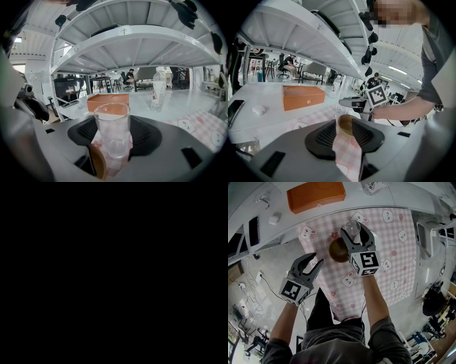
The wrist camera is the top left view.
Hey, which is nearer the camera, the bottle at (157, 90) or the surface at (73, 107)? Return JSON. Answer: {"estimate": "bottle at (157, 90)"}
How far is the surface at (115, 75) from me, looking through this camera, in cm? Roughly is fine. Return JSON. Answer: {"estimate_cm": 362}
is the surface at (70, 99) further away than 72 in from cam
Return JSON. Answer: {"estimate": false}
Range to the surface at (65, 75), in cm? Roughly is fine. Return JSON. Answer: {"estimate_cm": 57}
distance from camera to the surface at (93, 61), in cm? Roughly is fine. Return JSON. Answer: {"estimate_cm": 41}
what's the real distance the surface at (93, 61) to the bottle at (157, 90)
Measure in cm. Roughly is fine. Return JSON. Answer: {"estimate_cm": 49}
